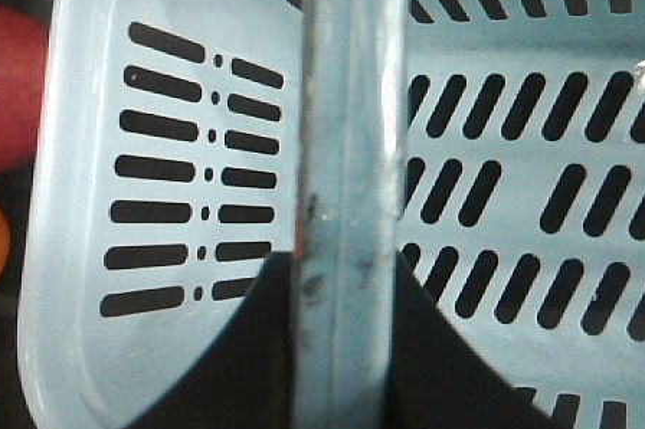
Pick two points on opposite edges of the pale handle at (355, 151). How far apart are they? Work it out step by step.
Physical size ≈ 1.2 cm
Opposite edges: (301, 149), (402, 153)
Apparent size = sqrt((402 - 301)^2 + (153 - 149)^2) = 101 px
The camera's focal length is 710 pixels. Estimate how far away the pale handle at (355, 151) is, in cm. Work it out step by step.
Depth = focal length * physical size / apparent size = 710 * 1.2 / 101 = 8.4 cm
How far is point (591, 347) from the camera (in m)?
0.290
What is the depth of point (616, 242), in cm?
29.1
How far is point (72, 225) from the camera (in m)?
0.239
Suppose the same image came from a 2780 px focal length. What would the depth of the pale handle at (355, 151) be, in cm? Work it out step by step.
Depth = focal length * physical size / apparent size = 2780 * 1.2 / 101 = 33.0 cm
